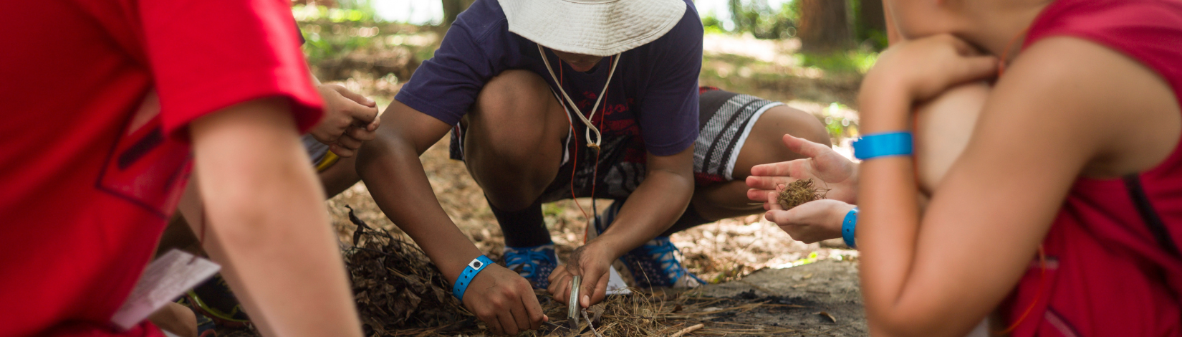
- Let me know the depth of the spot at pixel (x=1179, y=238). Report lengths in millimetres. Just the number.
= 836
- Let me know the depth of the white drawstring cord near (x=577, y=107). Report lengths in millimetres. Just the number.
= 1553
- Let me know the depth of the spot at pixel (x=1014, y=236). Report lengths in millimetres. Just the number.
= 824
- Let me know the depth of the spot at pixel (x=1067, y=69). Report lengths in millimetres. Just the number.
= 789
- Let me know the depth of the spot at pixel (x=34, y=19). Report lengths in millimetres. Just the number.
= 756
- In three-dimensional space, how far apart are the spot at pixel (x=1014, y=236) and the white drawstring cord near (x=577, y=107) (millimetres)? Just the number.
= 855
